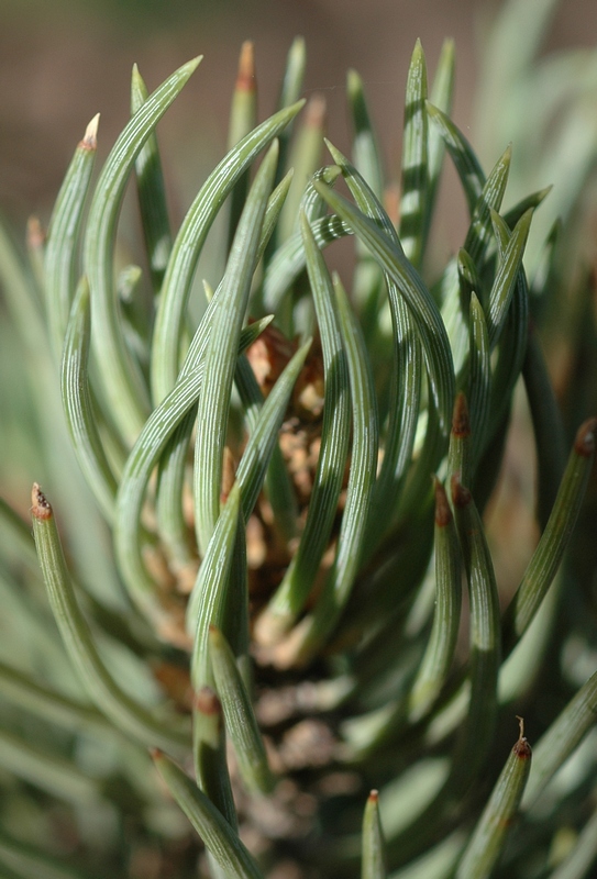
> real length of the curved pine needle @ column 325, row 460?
2.6 cm.
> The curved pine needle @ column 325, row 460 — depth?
7.2 cm.
